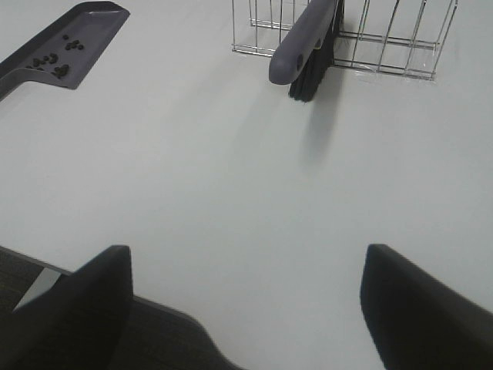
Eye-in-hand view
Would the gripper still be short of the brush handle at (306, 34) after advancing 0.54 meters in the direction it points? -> nope
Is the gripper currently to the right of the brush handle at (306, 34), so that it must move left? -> nope
